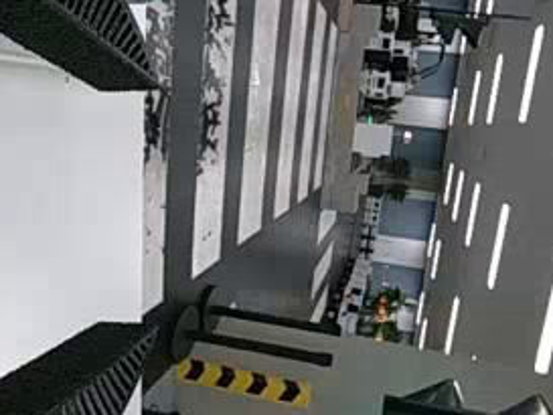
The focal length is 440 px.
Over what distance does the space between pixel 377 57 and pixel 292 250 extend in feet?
17.36

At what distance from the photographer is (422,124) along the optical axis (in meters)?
12.37

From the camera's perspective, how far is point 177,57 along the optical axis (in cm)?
213.5

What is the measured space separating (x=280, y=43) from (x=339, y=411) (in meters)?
2.79

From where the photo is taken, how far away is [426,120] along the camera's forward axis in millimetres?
12333

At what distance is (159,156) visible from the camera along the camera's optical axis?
6.910ft

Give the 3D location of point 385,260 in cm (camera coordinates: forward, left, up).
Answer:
(1313.6, -333.8, -160.6)

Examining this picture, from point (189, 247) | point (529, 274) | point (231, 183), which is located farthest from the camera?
point (529, 274)

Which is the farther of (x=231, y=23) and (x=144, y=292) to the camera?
(x=231, y=23)

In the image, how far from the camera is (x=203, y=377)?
253.7cm

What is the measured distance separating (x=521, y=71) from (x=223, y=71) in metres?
5.40

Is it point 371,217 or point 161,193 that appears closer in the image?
point 161,193

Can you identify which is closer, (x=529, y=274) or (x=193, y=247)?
(x=193, y=247)

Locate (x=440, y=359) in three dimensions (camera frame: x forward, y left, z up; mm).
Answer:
(2872, -1108, -1029)

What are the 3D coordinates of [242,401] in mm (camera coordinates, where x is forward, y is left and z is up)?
(2537, 192, -1116)

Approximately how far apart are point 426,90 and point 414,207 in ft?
11.24

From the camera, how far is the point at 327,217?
7743mm

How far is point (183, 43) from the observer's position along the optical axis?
2167 millimetres

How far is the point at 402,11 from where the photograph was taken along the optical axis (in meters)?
8.87

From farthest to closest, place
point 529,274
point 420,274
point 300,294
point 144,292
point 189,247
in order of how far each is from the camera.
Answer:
1. point 420,274
2. point 300,294
3. point 529,274
4. point 189,247
5. point 144,292

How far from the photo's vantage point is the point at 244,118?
10.181 feet

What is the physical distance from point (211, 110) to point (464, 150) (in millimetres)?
9211

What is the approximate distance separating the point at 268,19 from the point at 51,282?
123.39 inches
